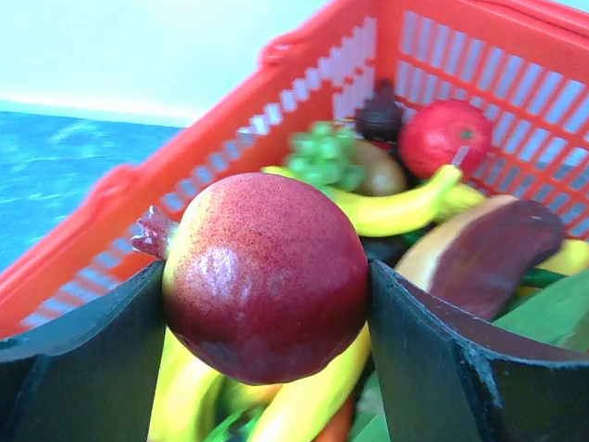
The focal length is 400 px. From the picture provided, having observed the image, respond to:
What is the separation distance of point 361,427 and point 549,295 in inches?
6.01

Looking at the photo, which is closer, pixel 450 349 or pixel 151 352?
pixel 450 349

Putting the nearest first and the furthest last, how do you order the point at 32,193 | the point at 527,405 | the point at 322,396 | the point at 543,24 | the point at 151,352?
the point at 527,405 → the point at 151,352 → the point at 322,396 → the point at 543,24 → the point at 32,193

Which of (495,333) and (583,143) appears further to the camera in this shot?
(583,143)

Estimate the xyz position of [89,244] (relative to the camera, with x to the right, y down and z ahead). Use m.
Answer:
(-0.141, 0.016, 0.268)

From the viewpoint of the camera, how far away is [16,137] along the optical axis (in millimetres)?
646

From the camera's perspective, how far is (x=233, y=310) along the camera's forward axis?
111 mm

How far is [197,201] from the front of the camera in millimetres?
134

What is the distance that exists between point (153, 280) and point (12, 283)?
18.2 centimetres

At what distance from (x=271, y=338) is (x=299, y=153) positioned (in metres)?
0.241

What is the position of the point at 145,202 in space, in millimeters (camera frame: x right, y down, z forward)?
(-107, -13, 282)

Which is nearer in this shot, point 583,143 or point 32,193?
point 583,143

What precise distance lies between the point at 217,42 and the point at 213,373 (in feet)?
1.284

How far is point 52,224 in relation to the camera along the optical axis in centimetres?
55.3

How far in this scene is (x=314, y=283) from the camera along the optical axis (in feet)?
0.383

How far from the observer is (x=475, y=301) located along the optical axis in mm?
270

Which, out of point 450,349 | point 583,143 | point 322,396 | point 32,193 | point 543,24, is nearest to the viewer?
point 450,349

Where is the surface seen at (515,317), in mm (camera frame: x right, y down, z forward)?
(143, 63, 267)

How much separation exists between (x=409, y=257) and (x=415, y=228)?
0.058 m

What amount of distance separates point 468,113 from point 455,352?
1.037 ft

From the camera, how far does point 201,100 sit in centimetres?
59.3

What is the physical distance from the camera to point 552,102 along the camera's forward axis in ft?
1.066

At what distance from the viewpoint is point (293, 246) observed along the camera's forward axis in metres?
0.117
